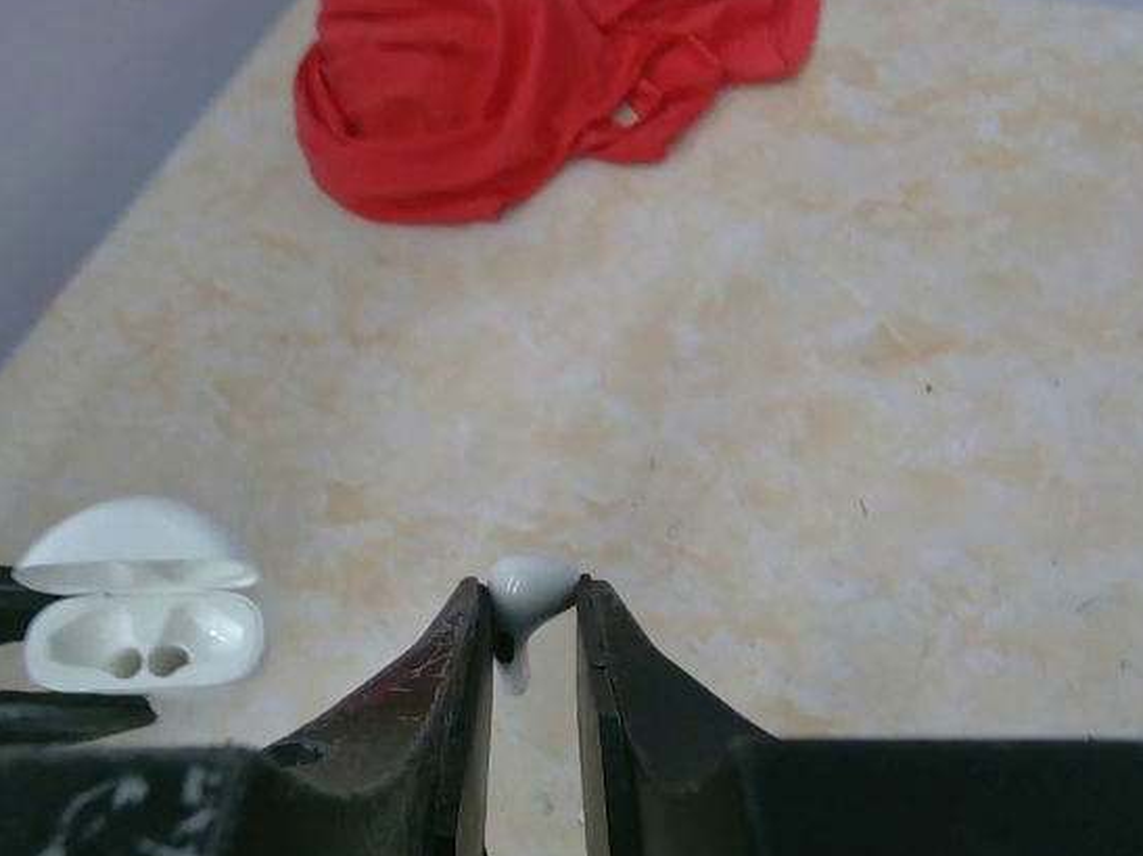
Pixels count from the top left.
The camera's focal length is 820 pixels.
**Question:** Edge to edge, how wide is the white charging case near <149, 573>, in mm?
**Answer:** Best guess: 42 mm.

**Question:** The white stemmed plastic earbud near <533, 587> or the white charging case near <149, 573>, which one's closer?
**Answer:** The white stemmed plastic earbud, I think.

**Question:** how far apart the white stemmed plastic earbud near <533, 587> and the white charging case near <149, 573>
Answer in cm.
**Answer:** Roughly 8.7 cm.

